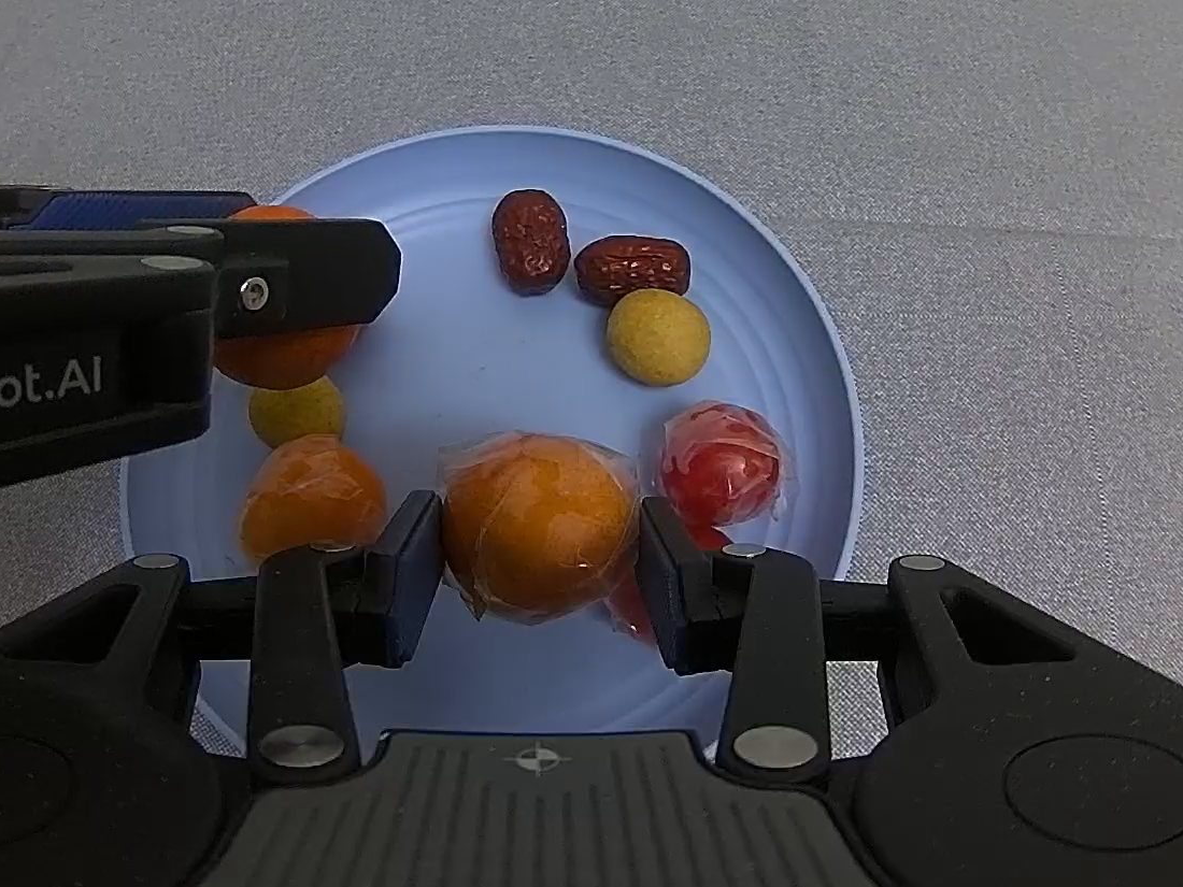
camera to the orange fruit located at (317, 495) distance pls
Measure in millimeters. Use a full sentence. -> The orange fruit located at (317, 495) lies at roughly 188 mm from the camera.
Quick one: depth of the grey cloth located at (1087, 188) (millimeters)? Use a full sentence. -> Measured from the camera, the grey cloth located at (1087, 188) is 249 mm away.
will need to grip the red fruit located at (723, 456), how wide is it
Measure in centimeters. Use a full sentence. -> The breadth of the red fruit located at (723, 456) is about 3.0 cm.
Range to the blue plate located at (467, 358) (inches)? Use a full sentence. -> From the viewpoint of this photo, the blue plate located at (467, 358) is 9.3 in away.
